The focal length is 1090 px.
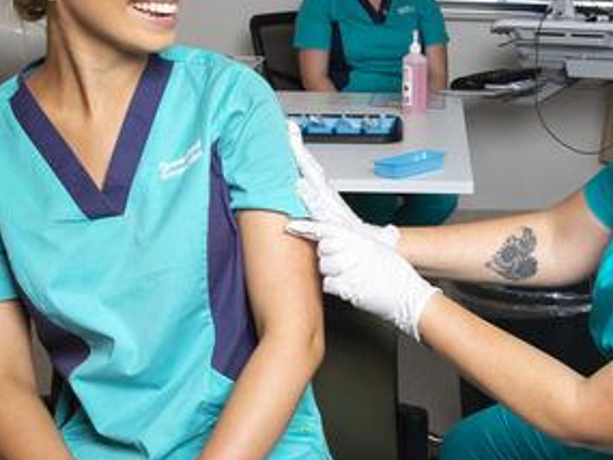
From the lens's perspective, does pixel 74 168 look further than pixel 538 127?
No

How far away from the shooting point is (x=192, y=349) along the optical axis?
1224mm

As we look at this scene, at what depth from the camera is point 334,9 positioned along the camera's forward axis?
354 centimetres

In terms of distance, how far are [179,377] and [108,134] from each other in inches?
11.1

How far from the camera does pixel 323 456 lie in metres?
1.26

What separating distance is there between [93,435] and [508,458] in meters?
0.55

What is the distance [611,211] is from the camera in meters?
1.41

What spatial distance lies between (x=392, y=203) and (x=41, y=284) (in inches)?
73.4

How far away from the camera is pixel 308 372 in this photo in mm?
1207

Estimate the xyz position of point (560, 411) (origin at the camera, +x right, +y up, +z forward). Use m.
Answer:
(0.26, -0.19, 1.11)

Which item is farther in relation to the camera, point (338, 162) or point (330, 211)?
point (338, 162)

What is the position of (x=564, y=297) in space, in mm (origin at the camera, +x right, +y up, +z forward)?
(575, -151, 2376)

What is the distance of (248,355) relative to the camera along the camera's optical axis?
1.26 meters

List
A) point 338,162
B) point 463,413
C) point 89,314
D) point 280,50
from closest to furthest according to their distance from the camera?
point 89,314 → point 338,162 → point 463,413 → point 280,50

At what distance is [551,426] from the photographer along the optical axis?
1122 millimetres

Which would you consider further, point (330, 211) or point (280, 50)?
point (280, 50)

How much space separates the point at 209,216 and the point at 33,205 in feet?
0.61

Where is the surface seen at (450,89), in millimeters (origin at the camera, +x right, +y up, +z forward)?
(416, 406, 3115)

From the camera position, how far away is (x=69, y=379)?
1.22 m

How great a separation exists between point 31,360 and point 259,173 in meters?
0.34

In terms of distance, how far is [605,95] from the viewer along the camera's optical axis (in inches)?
161

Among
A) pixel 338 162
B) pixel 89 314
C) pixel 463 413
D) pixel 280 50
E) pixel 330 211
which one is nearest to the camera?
pixel 89 314

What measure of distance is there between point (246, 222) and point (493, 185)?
3.15m
